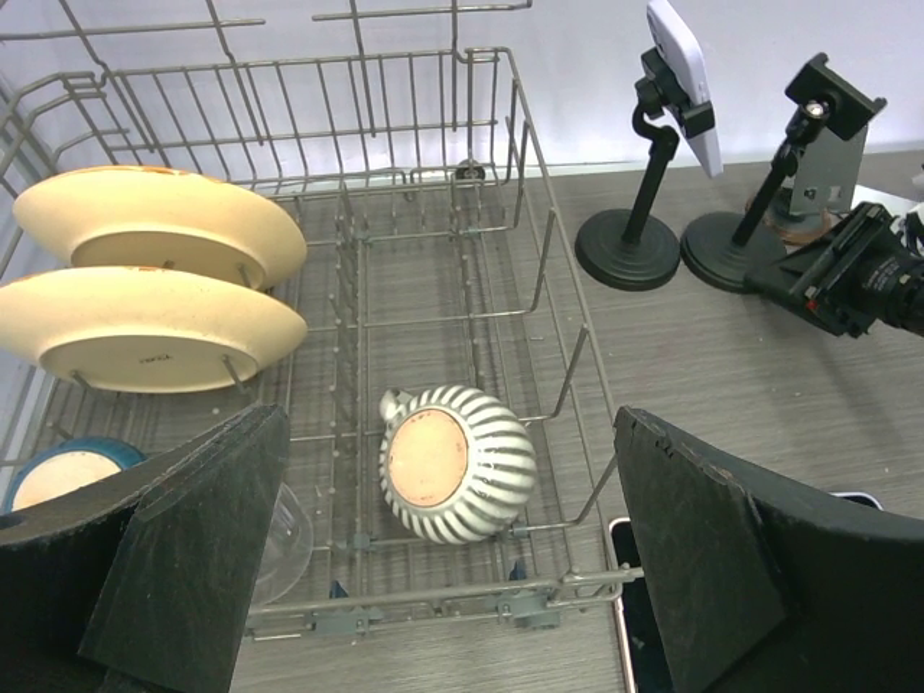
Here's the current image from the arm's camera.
Taking the phone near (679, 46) as reference, the plate near (104, 215) appears on the left side in the photo.
Vertical direction in the photo, the phone to the plate near (104, 215): down.
